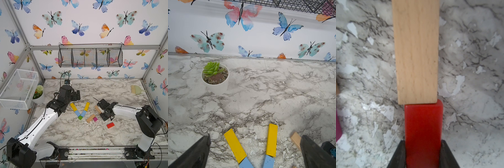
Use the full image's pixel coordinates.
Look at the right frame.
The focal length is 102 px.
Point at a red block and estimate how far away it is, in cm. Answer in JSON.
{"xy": [423, 132], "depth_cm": 7.9}
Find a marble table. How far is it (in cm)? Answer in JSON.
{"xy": [502, 81], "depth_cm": 9.4}
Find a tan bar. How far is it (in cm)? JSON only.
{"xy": [416, 51], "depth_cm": 6.7}
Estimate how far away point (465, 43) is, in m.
0.083
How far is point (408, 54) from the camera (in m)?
0.067
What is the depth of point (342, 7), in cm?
7.0
